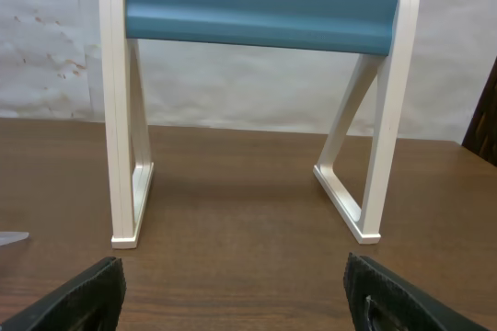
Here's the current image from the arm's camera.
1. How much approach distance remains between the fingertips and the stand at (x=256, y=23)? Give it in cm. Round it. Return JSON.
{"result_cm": 25}
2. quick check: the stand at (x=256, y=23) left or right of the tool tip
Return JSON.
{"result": "right"}
